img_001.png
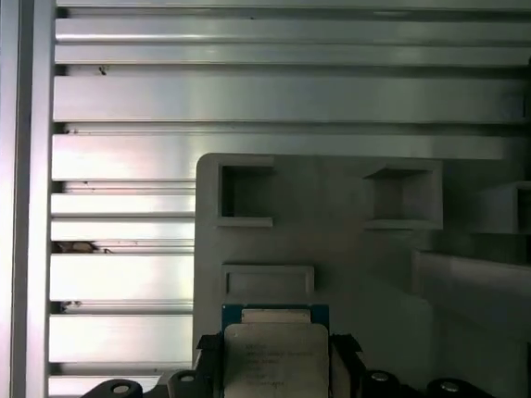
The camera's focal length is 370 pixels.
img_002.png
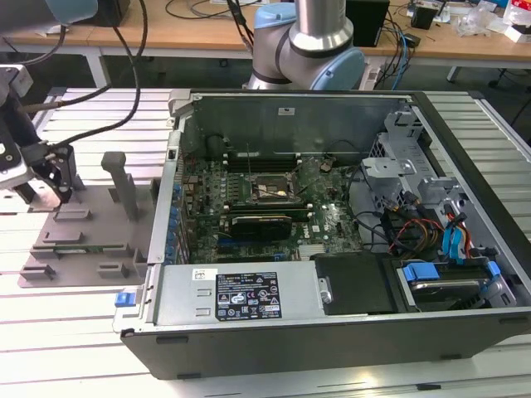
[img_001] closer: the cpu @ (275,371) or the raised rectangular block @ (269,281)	the cpu
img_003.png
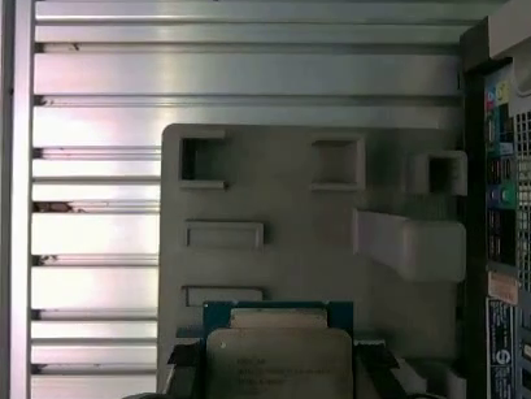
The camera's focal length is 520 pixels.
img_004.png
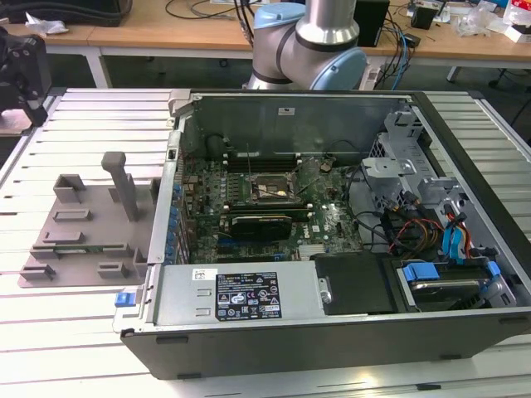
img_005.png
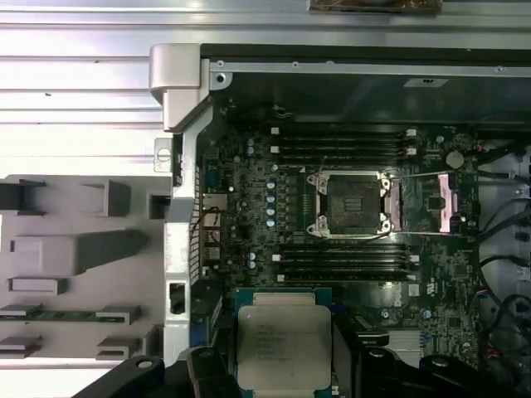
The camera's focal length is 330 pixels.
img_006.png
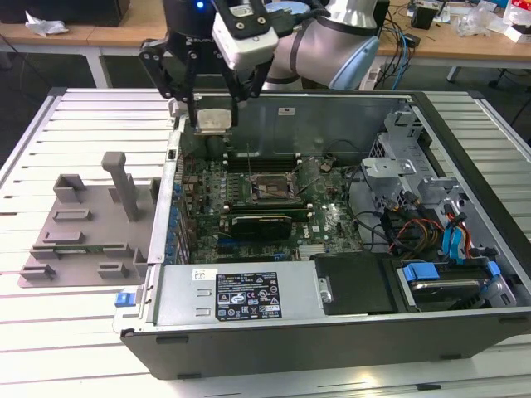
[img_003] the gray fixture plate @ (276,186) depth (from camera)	14.8 inches
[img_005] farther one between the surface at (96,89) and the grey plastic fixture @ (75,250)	the surface at (96,89)
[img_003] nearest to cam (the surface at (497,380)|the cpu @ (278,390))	the cpu @ (278,390)
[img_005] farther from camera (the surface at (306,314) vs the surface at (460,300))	the surface at (460,300)
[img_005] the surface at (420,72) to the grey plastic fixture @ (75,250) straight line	10.7 inches
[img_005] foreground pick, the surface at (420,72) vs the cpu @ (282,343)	the cpu @ (282,343)
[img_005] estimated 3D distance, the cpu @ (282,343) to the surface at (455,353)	12.5 inches
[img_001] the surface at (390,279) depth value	9.4 inches
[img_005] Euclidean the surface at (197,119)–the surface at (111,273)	9.3 inches
